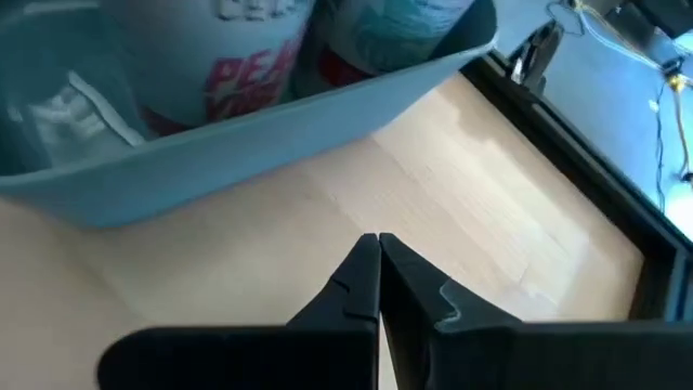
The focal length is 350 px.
| straight-line distance the surface at column 655, row 171 to the surface at column 381, row 365 | 90.1 in |
| estimated depth of the surface at column 263, row 20 | 4.0 in |
| distance camera to the surface at column 310, row 244 | 6.6 in |
| measured depth of the surface at column 654, row 296 | 8.7 in |
| point-to-point distance the surface at column 396, row 343–the surface at column 654, row 296 | 9.1 in |
